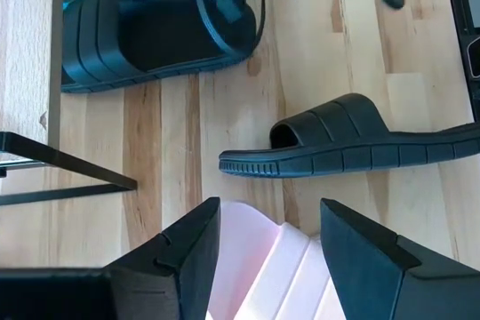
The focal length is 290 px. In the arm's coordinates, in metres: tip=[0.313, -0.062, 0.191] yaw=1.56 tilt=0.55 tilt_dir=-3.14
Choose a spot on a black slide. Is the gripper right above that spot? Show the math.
Black slide: pixel (336, 139)
Spot straight below the gripper: (260, 219)
Offset right in the picture ≈ 0.056 m
Offset up in the picture ≈ 0.059 m
Picture right, in the arm's axes = (cos(yaw), sin(yaw)) = (cos(1.56), sin(1.56)) = (0.011, 1.000)
Picture up, in the arm's axes = (-sin(yaw), cos(yaw)) = (-1.000, 0.011)
Move = offset right × picture right + offset up × picture up = 0.056 × (0.011, 1.000) + 0.059 × (-1.000, 0.011) = (-0.058, 0.057) m
Goal = tip + move = (0.313, -0.062) + (-0.058, 0.057) = (0.255, -0.005) m
Distance to move = √((-0.058)² + 0.057²) = 0.081 m
Lined up (within 0.02 m)? 0.081 ≥ 0.02, so no
